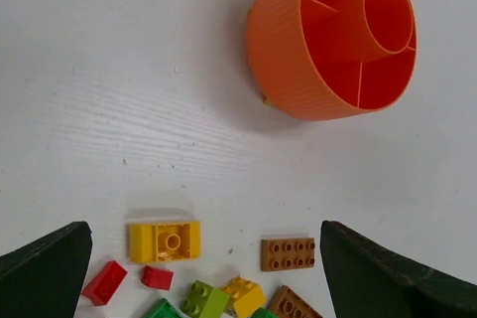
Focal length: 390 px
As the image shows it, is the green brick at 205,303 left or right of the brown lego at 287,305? Left
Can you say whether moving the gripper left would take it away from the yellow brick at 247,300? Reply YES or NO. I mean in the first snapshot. YES
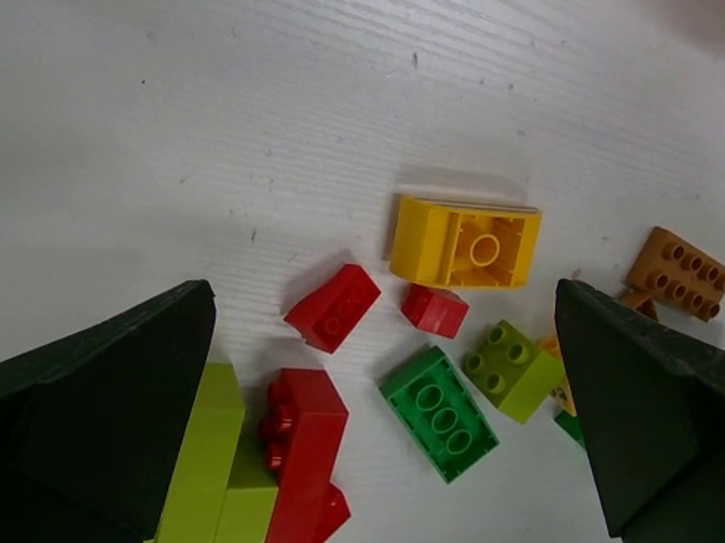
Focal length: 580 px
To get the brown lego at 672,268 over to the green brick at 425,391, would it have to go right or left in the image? Left
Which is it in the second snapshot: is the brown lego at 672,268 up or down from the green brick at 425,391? Up
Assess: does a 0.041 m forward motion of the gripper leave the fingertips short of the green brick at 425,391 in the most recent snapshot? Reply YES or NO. NO
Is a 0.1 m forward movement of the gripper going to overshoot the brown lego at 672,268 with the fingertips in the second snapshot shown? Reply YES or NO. YES
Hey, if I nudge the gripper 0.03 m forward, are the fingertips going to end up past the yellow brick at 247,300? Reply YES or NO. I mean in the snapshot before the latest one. NO
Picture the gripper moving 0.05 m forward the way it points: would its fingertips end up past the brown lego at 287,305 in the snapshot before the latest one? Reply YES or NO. NO
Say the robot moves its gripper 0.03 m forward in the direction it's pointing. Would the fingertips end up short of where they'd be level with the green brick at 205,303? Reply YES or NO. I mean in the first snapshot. YES
